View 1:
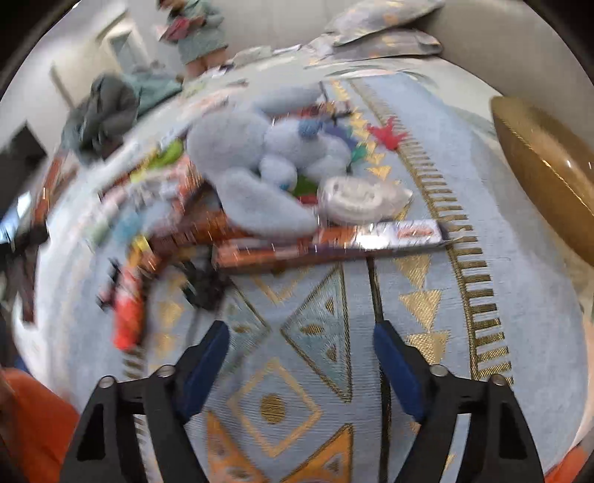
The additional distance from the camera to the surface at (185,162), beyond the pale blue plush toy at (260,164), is 0.102 m.
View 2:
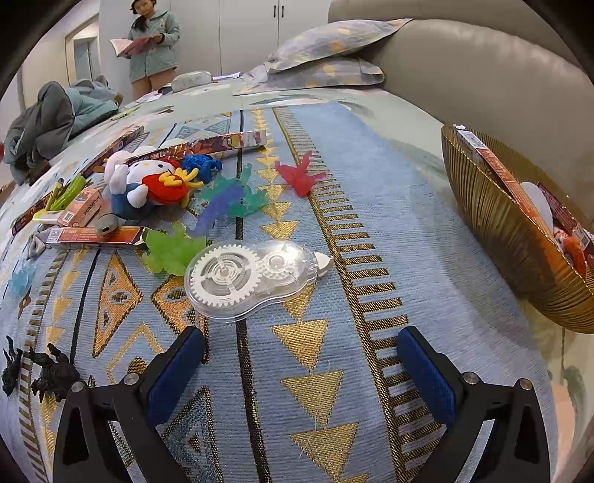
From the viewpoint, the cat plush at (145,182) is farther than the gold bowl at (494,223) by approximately 0.028 m.
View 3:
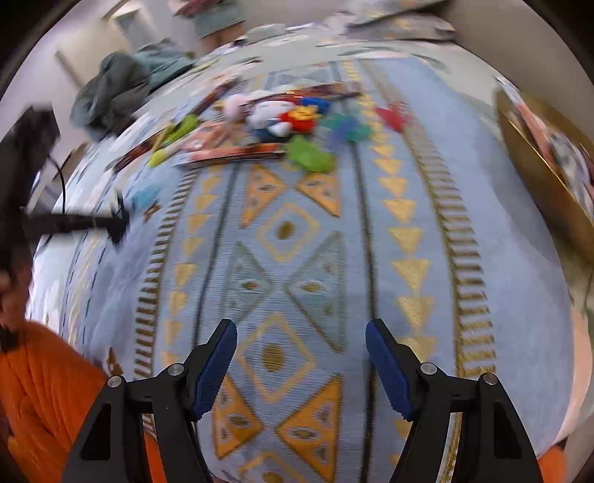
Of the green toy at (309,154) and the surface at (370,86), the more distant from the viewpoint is the surface at (370,86).
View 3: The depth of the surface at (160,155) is 0.298 m.
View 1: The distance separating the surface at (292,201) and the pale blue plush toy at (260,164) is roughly 0.042 m.
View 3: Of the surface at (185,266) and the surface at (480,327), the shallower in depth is the surface at (480,327).
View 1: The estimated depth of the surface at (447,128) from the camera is 0.209 m.
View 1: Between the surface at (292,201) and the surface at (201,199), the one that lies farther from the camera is the surface at (201,199).
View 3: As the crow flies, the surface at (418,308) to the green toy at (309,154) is 0.165 m.
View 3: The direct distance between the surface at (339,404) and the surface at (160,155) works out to 0.406 m.
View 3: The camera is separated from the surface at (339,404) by 0.121 m.
